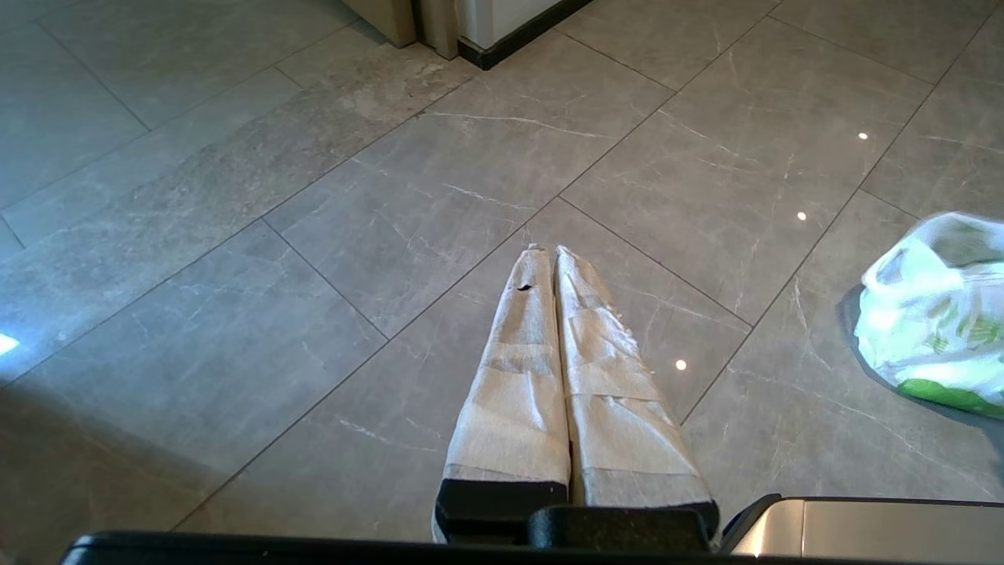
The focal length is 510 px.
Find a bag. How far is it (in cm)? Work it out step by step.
Position in the image: (933, 322)
Edges: (928, 217), (928, 402)
Size in pixels = 402 - 217 = 185 px
Physical size ~ 26.6 cm
Depth = focal length * physical size / size in pixels = 510 * 26.6 / 185 = 73.3 cm
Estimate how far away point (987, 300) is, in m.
0.641
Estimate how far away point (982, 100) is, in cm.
110.3
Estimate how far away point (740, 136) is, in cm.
105.3
